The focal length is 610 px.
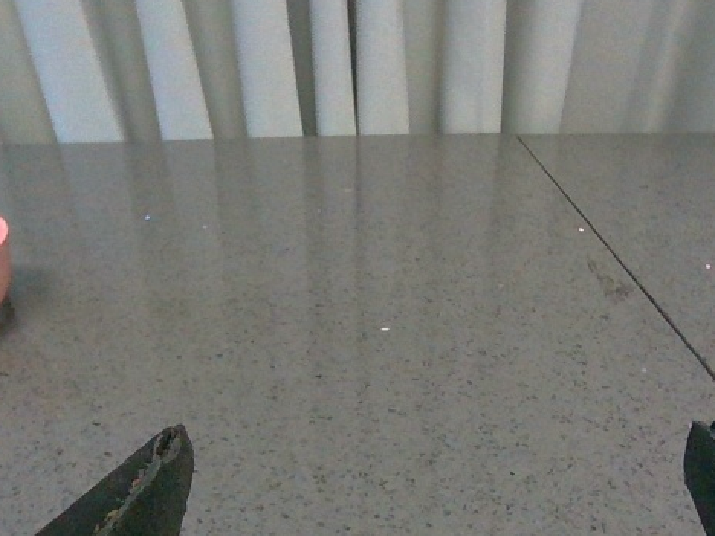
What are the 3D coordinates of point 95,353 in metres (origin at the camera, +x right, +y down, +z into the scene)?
(-0.150, 0.049, 0.349)

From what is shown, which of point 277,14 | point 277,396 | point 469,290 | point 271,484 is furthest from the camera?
point 277,14

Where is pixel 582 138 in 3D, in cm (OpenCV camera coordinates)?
(26.0, -14.9, 70.4)

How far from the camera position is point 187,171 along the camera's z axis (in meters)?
0.629

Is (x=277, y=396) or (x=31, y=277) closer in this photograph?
(x=277, y=396)

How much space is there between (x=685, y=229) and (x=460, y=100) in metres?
0.323

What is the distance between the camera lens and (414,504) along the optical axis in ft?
0.808

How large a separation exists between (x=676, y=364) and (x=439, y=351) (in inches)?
5.10

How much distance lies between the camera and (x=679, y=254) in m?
0.443

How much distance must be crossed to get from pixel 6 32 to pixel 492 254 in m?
0.609

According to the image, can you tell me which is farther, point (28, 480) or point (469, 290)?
point (469, 290)

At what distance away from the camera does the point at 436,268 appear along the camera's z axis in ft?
1.418

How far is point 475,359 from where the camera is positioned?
0.335 meters

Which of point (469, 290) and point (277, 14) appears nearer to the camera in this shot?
point (469, 290)

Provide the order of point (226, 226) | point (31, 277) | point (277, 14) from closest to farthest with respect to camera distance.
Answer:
point (31, 277) < point (226, 226) < point (277, 14)

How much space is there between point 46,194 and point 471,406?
0.472 m

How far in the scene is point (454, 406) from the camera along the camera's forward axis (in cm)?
30.0

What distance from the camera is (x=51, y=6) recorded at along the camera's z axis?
26.54 inches

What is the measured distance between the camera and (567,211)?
0.517 metres

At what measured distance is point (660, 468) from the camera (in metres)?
0.260

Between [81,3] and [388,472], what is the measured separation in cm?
64.1

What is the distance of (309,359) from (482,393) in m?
0.097

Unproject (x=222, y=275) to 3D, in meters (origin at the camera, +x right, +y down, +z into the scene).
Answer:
(-0.095, 0.006, 0.431)
